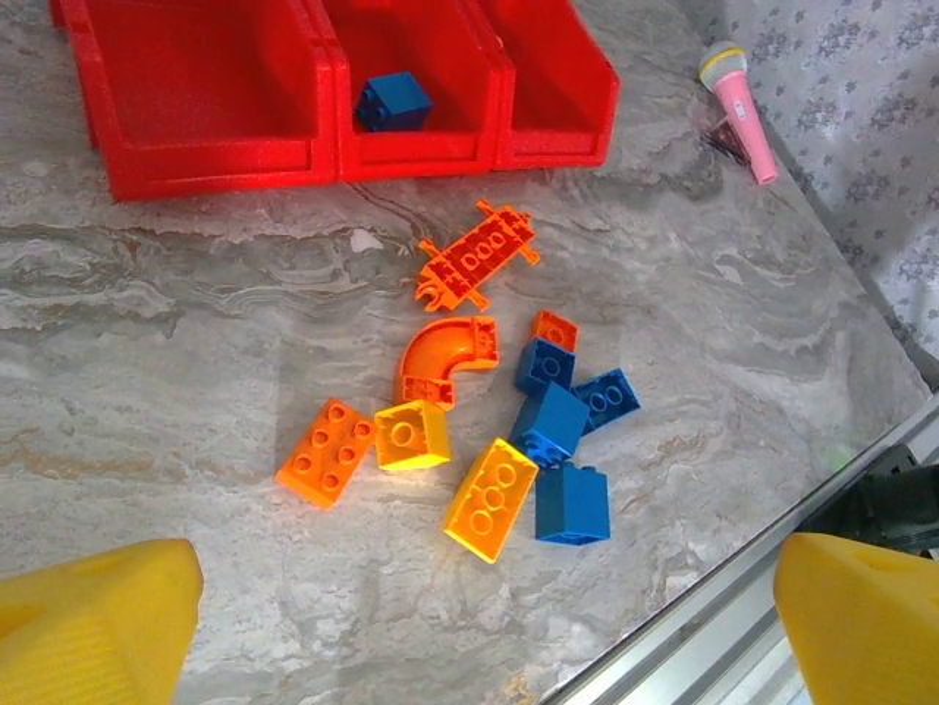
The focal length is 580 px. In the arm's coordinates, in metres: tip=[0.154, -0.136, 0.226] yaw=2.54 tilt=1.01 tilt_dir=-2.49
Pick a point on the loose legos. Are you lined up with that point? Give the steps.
Loose legos: pixel (547, 425)
Where the gripper would land, going straight down: (279, 625)
Gap right in the image ≈ 0.134 m
Gap up in the image ≈ 0.111 m
Image right, in the arm's axes = (cos(yaw), sin(yaw)) = (cos(2.54), sin(2.54)) = (-0.824, 0.566)
Image up, in the arm's axes = (-sin(yaw), cos(yaw)) = (-0.566, -0.824)
Move = gap right × image right + gap up × image up = 0.134 × (-0.824, 0.566) + 0.111 × (-0.566, -0.824) = (-0.173, -0.016) m
Target = tip + move = (0.154, -0.136) + (-0.173, -0.016) = (-0.019, -0.152) m
Distance to move = √((-0.173)² + (-0.016)²) = 0.174 m
Lined up (within 0.02 m)? 0.174 ≥ 0.02, so no
